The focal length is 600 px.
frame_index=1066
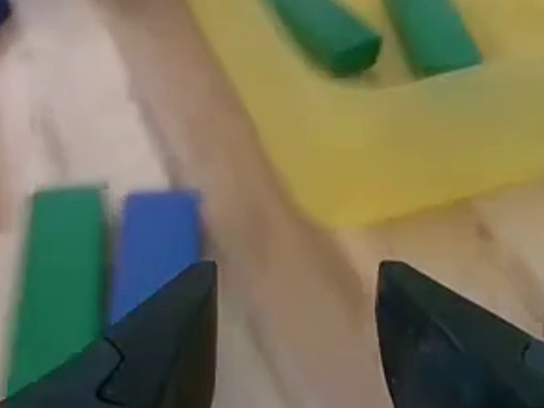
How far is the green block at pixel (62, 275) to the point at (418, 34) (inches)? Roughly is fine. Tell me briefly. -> Best guess: 7 inches.
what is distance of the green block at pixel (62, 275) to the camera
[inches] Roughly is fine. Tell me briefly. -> Somewhere near 7 inches.
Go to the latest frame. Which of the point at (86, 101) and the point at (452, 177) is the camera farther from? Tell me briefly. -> That's the point at (86, 101).
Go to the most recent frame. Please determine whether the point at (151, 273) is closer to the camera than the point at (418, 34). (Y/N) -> Y
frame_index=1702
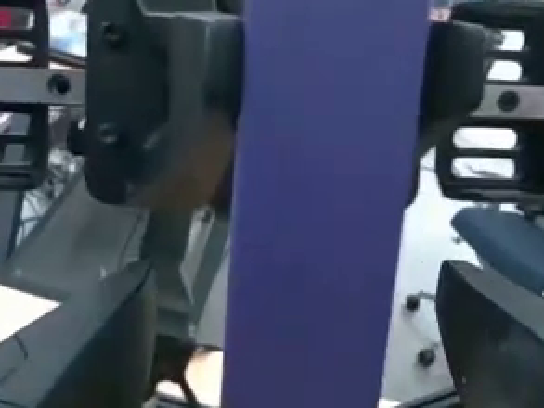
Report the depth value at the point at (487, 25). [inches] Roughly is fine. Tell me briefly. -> 7 inches or so.
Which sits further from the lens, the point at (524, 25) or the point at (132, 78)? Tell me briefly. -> The point at (524, 25).
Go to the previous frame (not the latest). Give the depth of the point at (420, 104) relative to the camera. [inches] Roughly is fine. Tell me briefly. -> It's 7 inches away.
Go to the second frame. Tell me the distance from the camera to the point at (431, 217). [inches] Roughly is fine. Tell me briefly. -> Estimated at 146 inches.
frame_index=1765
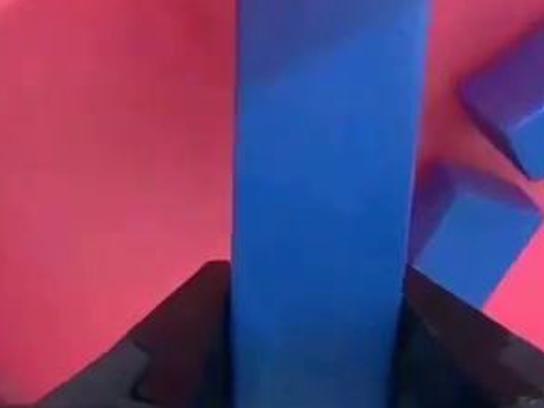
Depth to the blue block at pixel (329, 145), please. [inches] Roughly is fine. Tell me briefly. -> The depth is 3 inches.
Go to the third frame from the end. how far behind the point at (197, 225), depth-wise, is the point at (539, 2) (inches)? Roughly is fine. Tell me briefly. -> 4 inches.
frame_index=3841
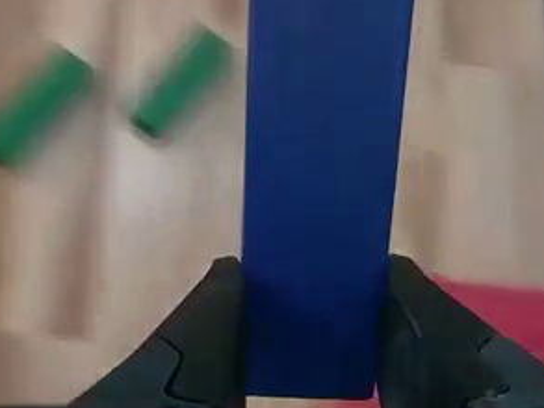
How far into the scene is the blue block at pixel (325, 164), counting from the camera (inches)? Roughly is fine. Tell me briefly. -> It's 4 inches away.
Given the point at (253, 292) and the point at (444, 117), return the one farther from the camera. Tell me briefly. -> I'd go with the point at (444, 117).
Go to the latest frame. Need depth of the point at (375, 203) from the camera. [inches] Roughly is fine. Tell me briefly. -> Maybe 4 inches.
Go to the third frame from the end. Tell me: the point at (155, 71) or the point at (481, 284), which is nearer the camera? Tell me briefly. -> The point at (481, 284).
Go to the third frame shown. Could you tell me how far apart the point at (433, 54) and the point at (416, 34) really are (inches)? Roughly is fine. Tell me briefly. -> Roughly 2 inches in a straight line.
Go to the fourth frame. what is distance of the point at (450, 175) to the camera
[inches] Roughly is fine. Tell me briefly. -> Looks like 16 inches.
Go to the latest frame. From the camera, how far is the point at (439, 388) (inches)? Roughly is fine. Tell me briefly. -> 3 inches, roughly.
